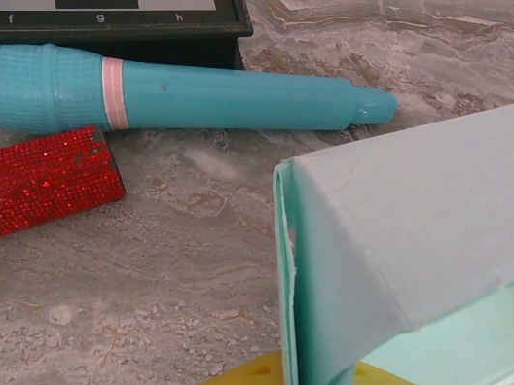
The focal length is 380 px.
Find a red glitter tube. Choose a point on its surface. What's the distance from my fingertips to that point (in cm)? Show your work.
Where the fingertips would meet: at (304, 377), depth ≈ 9.3 cm
Red glitter tube: at (42, 180), depth ≈ 17.2 cm
Forward = object depth - fingertip depth = 17.2 - 9.3 = 7.9 cm
Right of the fingertips ≈ -11.8 cm
Down from the fingertips ≈ -5.9 cm
Total distance = √(forward² + right² + down²) = √(7.9² + (-11.8)² + (-5.9)²) = 15.4 cm
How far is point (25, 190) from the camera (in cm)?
17.0
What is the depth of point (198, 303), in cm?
20.8
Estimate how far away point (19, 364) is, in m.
0.180
